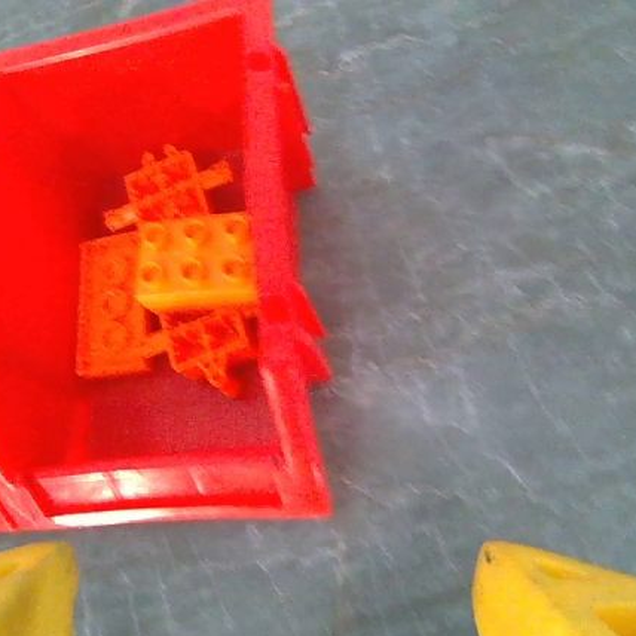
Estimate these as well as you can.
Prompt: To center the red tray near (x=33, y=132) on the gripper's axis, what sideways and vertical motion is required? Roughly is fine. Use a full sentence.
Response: To point right at the red tray near (x=33, y=132), I need to shift 101mm left and 49mm up.

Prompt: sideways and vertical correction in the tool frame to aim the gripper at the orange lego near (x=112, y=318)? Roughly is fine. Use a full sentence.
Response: Aligning the claw with the orange lego near (x=112, y=318) in the tool frame takes 71mm left and 25mm down.

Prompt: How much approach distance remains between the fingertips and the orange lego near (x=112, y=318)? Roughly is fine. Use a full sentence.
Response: The gripper's remaining advance to be level with the orange lego near (x=112, y=318) is 165mm.

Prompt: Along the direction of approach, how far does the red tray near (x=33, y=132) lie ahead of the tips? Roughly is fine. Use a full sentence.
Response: Projected onto the approach axis, the distance from the fingertips to the red tray near (x=33, y=132) comes to 187mm.

